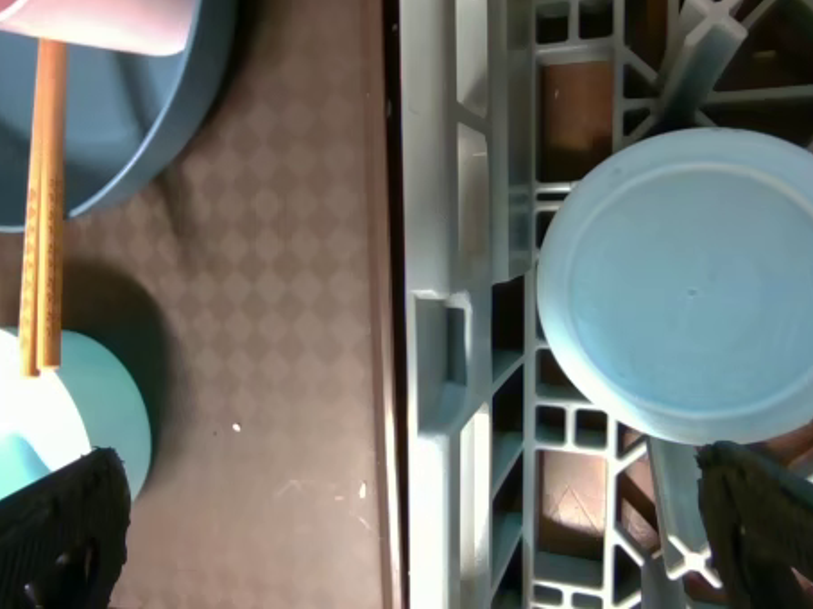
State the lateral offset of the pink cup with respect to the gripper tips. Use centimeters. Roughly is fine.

10 cm left

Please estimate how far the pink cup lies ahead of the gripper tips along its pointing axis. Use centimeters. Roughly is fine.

13 cm

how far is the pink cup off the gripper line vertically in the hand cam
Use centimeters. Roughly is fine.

8 cm up

